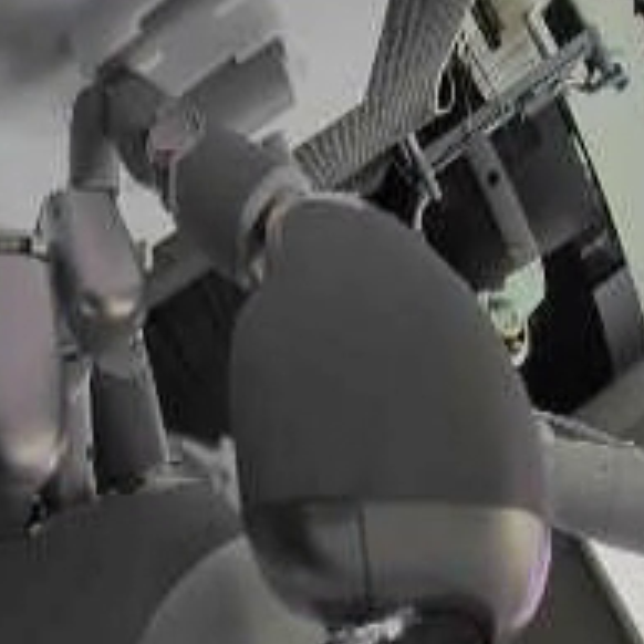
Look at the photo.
Prompt: farther from camera: point <54, 81> than point <483, 237>? Write 1 for yes and 0 for no.
Response: 0

Prompt: Point <400, 14> is how far from the camera? In cm, please. Number only.
Response: 24.6

Prompt: Find the distance between point <41, 111> and the camera. In cm, please. Number only.
Response: 10.6

Prompt: the camera and point <164, 48> less than 7 cm apart? Write 1 for yes and 0 for no.
Response: 0

Prompt: How far does the camera sit from point <509, 187>? In cm, please. Number only.
Response: 127.8

